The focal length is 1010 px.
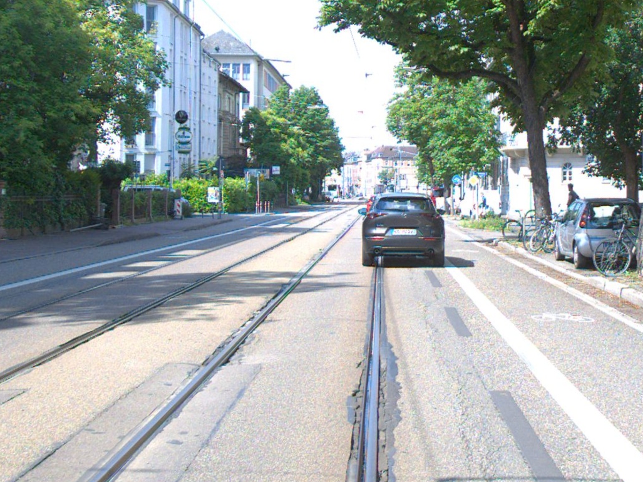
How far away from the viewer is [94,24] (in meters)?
33.6

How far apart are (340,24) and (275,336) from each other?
71.7 ft

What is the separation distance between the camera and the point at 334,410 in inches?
289

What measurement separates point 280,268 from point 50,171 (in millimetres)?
17760

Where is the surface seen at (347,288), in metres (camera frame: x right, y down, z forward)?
(0.44, 0.75, 16.76)

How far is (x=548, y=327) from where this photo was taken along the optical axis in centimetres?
1196

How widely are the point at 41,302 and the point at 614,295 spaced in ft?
29.2

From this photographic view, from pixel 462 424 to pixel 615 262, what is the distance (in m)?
12.3

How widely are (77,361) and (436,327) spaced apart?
4337 mm

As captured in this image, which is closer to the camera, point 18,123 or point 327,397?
point 327,397

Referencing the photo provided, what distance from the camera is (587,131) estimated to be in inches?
1733

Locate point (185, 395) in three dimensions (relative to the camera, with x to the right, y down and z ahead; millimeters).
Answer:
(-1054, 1148, 8125)

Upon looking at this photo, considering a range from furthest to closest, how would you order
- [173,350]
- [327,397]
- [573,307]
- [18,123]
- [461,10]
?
[18,123]
[461,10]
[573,307]
[173,350]
[327,397]

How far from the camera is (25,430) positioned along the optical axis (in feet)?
22.3

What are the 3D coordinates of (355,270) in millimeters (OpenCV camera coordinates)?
(724, 575, 21123)

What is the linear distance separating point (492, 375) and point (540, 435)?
2.19 metres

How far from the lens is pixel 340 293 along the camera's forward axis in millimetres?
16024

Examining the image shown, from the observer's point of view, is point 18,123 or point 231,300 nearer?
point 231,300

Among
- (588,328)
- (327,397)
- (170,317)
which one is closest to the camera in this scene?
(327,397)

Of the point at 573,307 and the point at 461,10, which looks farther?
the point at 461,10

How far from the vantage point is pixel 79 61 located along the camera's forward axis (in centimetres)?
3375

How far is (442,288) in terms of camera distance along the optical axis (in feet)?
55.0

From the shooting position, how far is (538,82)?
97.7ft
